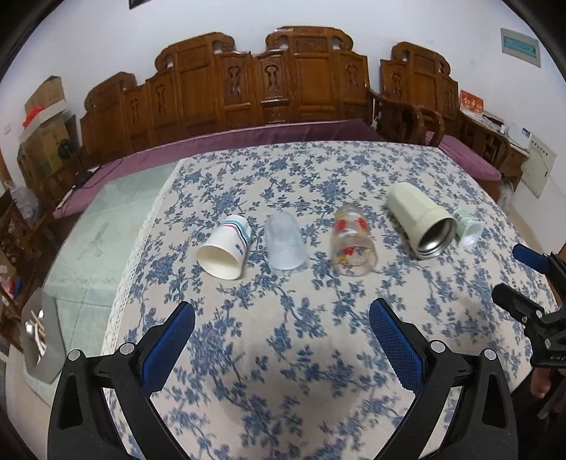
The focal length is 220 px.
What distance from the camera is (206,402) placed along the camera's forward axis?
0.645 feet

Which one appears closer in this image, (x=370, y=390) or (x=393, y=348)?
(x=393, y=348)

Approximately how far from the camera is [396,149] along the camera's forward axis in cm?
62.2

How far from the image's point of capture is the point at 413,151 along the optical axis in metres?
0.62

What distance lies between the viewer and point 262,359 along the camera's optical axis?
23.6 cm

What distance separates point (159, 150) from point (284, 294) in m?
1.24

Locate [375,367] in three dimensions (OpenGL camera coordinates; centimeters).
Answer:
(11.4, -15.5, -21.7)

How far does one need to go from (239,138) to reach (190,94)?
19.38 inches

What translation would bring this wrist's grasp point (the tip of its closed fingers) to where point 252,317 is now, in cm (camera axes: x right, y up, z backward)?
(-4.1, -6.8, -14.7)

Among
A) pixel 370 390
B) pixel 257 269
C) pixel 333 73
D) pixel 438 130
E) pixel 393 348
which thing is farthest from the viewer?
pixel 333 73

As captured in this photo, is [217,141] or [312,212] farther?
[217,141]

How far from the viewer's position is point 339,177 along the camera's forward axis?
49.8cm

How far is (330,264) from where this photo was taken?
329 millimetres

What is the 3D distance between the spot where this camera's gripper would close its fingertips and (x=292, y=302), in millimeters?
168

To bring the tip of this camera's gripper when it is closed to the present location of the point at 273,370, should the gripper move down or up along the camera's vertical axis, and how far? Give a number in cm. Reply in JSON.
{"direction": "down", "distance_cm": 12.0}

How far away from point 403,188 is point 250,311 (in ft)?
1.11

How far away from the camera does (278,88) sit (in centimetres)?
104.5

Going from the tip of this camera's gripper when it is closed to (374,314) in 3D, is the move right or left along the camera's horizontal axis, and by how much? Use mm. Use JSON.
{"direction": "right", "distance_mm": 50}

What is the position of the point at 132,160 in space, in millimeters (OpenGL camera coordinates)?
(-923, 490, -1038)

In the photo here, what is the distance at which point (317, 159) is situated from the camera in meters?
0.57

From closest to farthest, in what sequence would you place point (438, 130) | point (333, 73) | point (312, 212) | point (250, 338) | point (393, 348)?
1. point (393, 348)
2. point (250, 338)
3. point (312, 212)
4. point (438, 130)
5. point (333, 73)

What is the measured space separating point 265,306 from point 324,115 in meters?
1.23

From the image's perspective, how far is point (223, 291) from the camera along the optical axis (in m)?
0.31

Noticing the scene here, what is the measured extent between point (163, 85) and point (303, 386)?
156.6 centimetres

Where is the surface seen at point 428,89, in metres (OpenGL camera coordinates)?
(1.015, 1.054, -0.978)

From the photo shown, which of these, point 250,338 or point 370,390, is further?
point 250,338

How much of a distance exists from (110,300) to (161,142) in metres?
1.24
